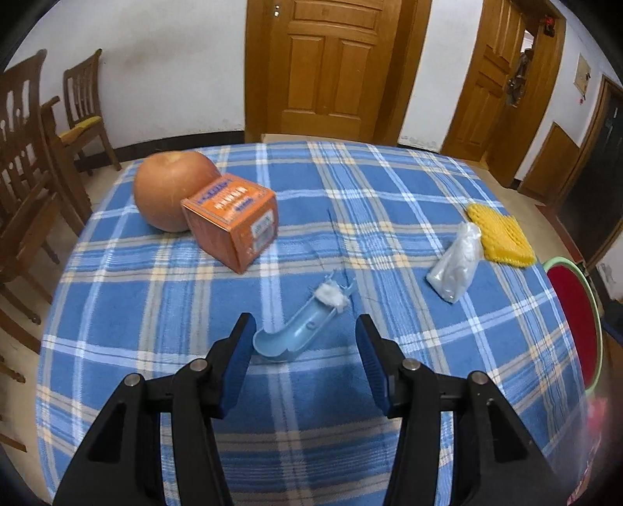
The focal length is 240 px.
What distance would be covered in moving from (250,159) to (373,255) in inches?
7.18

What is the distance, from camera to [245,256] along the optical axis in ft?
0.505

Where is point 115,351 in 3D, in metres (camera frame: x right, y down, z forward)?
(-0.131, 0.063, 0.113)

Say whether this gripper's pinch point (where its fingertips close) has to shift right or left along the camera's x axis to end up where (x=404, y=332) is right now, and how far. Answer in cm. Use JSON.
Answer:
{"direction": "right", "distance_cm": 6.4}

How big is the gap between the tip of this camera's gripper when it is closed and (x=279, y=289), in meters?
0.036

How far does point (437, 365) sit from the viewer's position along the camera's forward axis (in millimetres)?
130

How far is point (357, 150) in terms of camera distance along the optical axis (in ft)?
0.964

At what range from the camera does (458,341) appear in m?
0.141

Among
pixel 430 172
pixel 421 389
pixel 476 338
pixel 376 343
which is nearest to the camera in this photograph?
pixel 421 389

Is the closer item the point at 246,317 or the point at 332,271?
the point at 246,317

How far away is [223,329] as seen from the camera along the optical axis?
0.449ft

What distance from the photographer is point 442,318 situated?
0.499 feet

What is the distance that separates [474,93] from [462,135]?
427mm

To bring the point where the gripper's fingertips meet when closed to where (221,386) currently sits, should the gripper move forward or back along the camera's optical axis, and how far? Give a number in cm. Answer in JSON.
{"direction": "back", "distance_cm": 6.3}

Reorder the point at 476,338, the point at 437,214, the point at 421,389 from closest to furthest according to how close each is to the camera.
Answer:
the point at 421,389, the point at 476,338, the point at 437,214

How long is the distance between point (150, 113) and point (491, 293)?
5.691ft

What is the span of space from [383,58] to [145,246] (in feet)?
5.474

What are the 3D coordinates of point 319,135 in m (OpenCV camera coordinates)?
(0.077, -0.869, 1.546)

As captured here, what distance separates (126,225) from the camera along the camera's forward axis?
0.183m

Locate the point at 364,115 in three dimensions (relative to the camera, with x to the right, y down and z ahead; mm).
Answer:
(387, -992, 1424)

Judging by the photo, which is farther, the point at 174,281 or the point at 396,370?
the point at 174,281

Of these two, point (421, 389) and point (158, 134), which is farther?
point (158, 134)

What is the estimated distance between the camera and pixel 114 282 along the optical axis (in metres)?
0.145

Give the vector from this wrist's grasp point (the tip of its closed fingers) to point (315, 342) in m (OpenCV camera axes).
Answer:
(0.004, 0.016, 0.007)

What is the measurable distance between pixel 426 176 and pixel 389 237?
145mm

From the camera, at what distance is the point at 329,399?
0.382 ft

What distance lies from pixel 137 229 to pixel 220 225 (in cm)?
12.1
